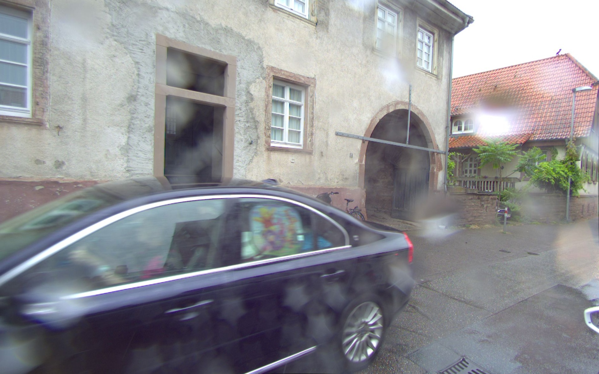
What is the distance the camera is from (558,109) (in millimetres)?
17490

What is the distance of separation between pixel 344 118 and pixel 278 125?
1960 millimetres

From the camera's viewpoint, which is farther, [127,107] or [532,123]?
[532,123]

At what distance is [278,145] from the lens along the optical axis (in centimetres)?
698

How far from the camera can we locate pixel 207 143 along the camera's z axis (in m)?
7.78

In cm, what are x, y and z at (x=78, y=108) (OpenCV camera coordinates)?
(-337, -117, 463)

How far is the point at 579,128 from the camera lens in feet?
52.1

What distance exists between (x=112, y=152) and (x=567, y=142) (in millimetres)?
19159

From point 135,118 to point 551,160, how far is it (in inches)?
731

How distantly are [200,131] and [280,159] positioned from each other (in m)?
2.24

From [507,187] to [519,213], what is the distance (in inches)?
92.1

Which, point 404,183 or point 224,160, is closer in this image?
point 224,160

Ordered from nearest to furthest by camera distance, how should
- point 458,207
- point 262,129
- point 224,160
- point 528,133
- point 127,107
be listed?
point 127,107 → point 224,160 → point 262,129 → point 458,207 → point 528,133

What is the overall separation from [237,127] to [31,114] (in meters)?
3.15

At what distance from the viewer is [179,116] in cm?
730

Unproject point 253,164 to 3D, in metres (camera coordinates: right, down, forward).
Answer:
(-1.02, -0.50, 6.48)

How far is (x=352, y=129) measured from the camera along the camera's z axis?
820 cm

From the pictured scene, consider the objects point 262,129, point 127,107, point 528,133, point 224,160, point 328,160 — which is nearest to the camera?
point 127,107

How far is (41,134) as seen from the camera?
4.40m

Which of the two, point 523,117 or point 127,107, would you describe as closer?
point 127,107

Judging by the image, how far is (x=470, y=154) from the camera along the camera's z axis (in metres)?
20.0

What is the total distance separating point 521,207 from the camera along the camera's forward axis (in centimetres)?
1531

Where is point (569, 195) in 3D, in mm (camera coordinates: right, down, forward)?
(13810, 313, 15862)
